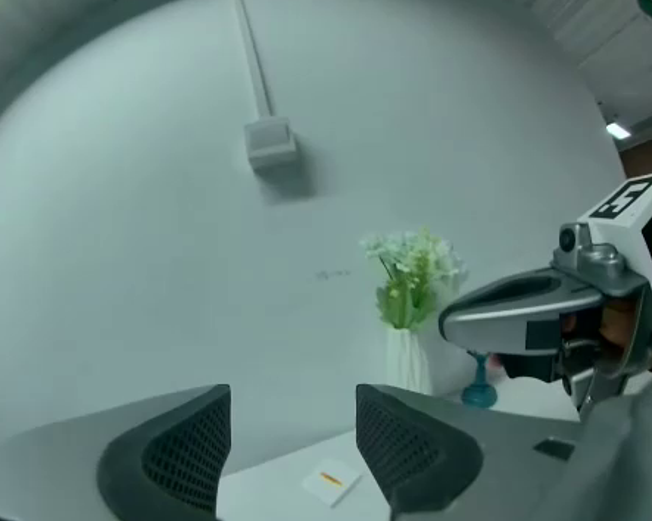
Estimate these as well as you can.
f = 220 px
Looking at this photo, what's the depth of point 384,458?

6.4 cm

what is distance of point 202,358 to the camera

34.9 cm

Tell me how far it is between point 202,147 and point 183,245.

20.7 cm

From this vantage point, how far off is point 364,169?

43.1 cm

Depth of point 287,327 from the viewer?

38.0 cm

Range to point 205,443?

6.0 cm

Depth estimate for point 183,245, please.

36.6 cm

